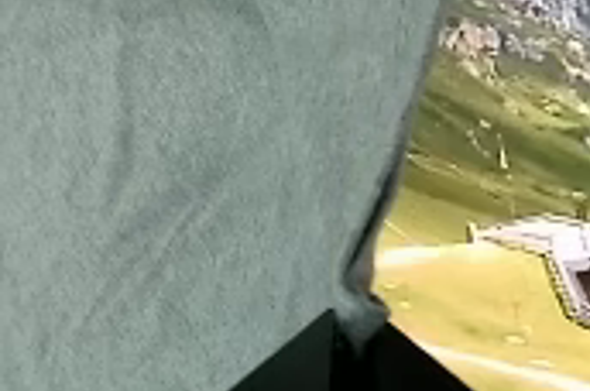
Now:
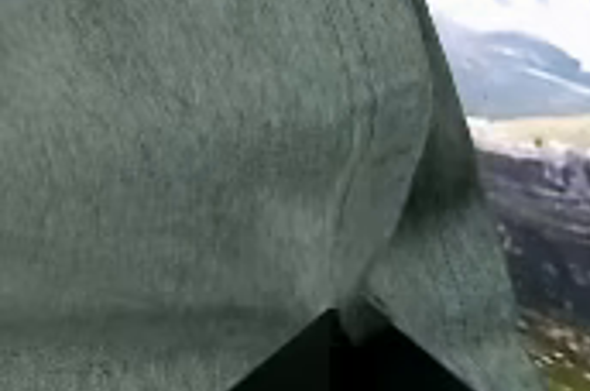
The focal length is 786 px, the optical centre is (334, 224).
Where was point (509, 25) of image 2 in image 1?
out of view
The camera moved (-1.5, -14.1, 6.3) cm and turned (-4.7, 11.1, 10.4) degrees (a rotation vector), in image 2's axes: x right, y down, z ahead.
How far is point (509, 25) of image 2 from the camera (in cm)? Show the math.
Match in image 1: out of view, so can't triangulate
Depth by eye ≈ 24.2 cm
